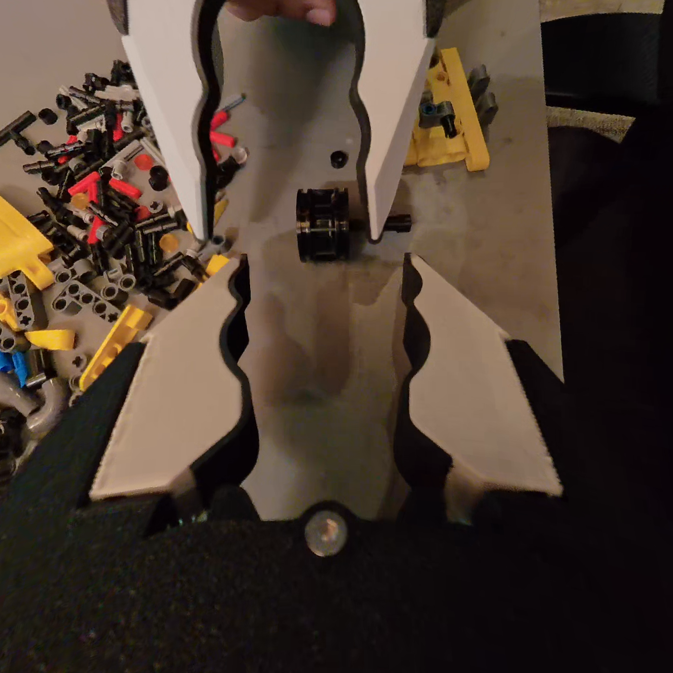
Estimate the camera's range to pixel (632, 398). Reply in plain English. About 16.7 centimeters from the camera.
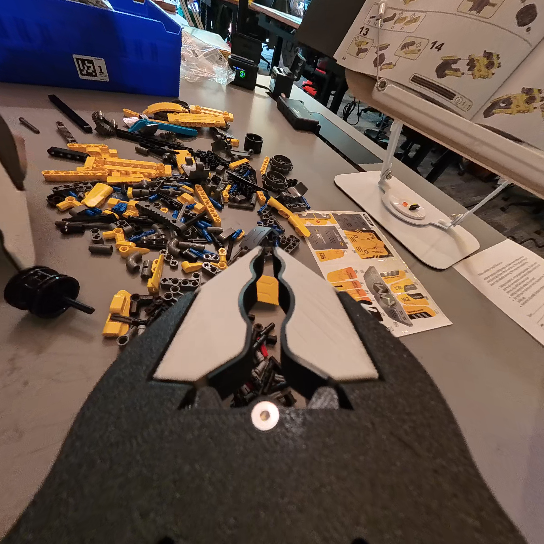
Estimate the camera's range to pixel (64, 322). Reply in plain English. About 16.0 centimeters from the camera.
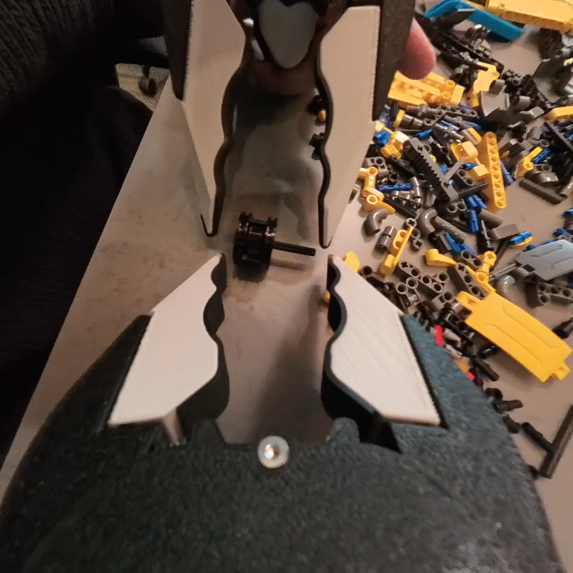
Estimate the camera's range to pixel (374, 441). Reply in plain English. About 6.8 centimeters from the camera.
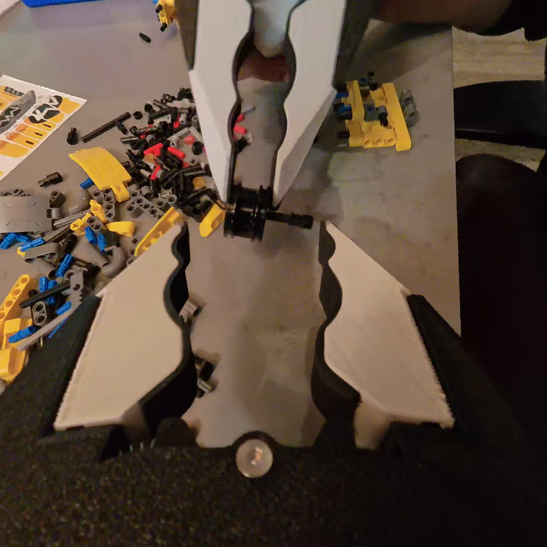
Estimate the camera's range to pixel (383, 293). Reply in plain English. About 9.5 centimeters from the camera.
